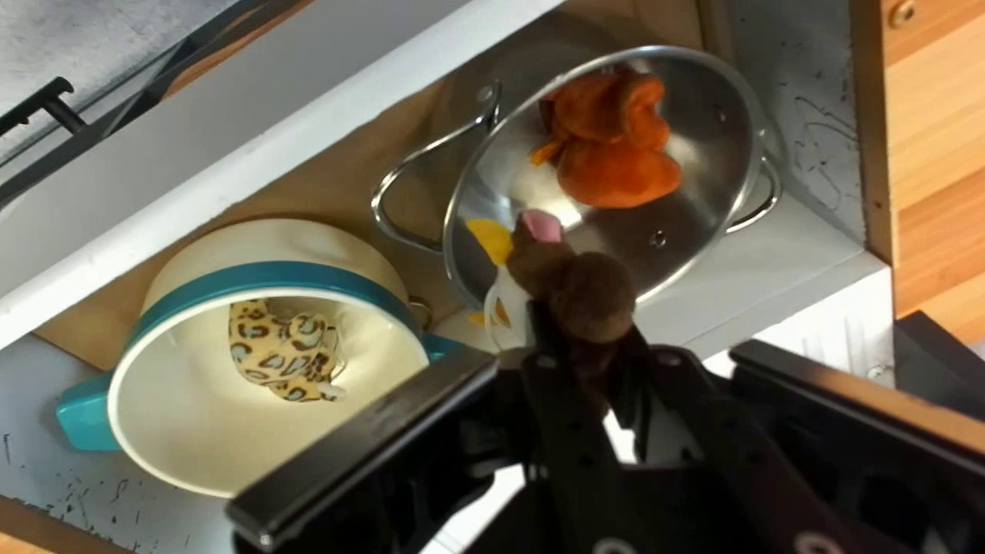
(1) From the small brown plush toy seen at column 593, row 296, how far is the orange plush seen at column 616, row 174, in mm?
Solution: 89 mm
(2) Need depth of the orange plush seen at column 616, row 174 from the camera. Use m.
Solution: 0.215 m
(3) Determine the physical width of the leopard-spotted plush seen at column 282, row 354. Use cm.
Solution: 5.3 cm
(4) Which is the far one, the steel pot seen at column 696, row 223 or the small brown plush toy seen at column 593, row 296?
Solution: the steel pot
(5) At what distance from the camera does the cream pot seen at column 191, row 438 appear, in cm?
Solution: 24.9 cm
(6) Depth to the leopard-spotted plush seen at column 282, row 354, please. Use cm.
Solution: 24.4 cm
